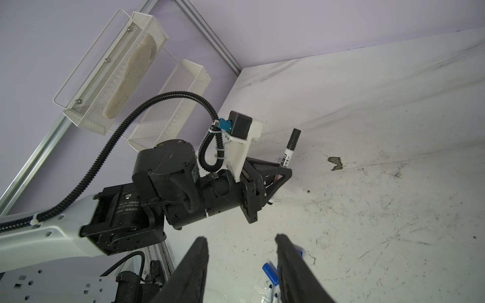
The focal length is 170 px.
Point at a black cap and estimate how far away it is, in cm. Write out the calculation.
Pixel: (295, 135)
Opposite edges: (290, 149), (297, 129)
Size in pixels = √((297 - 290)² + (149 - 129)²) = 21 px
Real size ≈ 3.4 cm
Distance = focal length · real size / size in pixels = 170 · 3.4 / 21 = 27.5 cm
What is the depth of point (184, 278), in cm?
6.4
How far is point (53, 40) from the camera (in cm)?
45.2
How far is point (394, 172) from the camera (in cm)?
26.2
